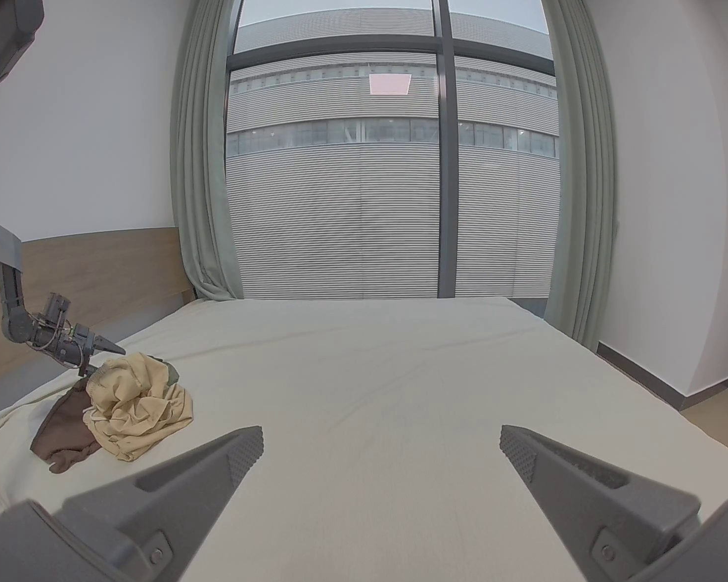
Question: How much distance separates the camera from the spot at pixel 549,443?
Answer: It's about 0.063 metres away.

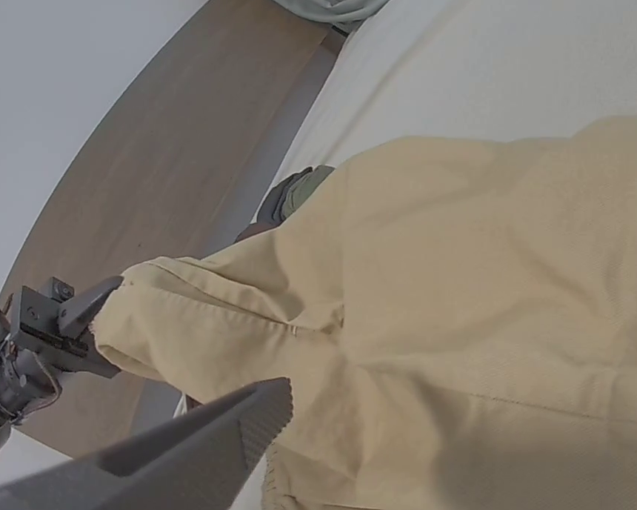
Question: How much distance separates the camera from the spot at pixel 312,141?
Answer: It's about 0.824 metres away.

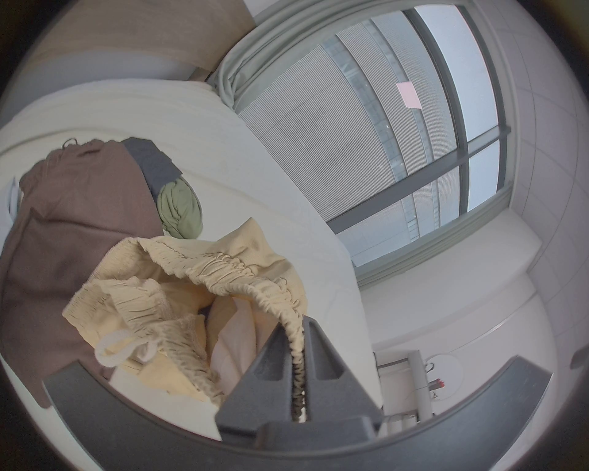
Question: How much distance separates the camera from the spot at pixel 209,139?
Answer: It's about 0.479 metres away.

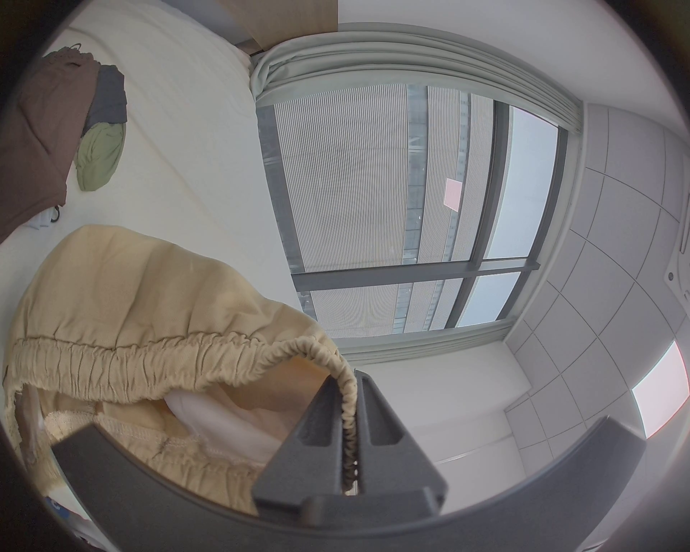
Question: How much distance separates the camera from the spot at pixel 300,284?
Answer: It's about 1.504 metres away.

